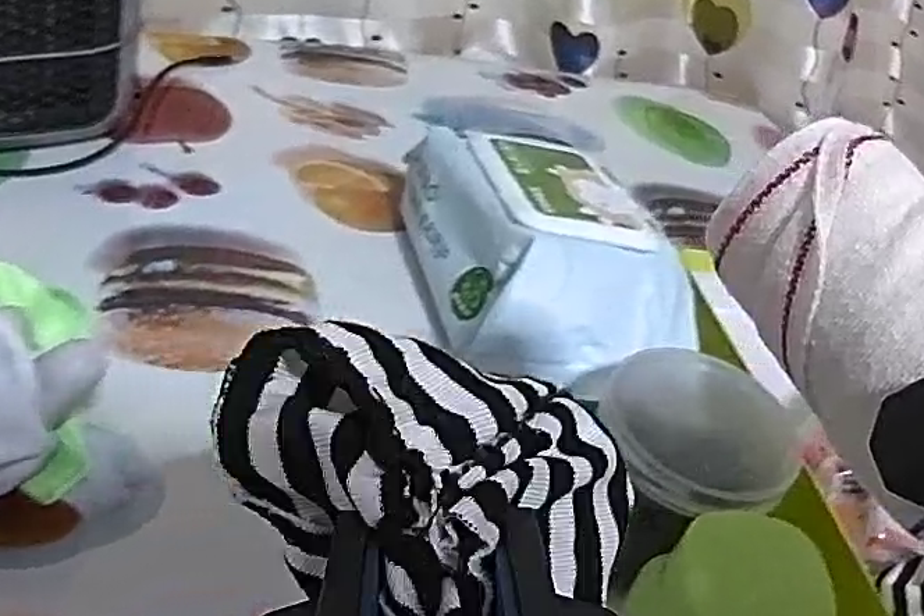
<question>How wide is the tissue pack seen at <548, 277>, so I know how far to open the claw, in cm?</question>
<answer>Somewhere near 9.8 cm.</answer>
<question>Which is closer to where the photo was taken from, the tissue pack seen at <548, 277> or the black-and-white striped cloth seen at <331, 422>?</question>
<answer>Should be the black-and-white striped cloth.</answer>
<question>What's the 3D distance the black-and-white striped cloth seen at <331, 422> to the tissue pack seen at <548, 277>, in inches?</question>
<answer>Looks like 8.0 in.</answer>
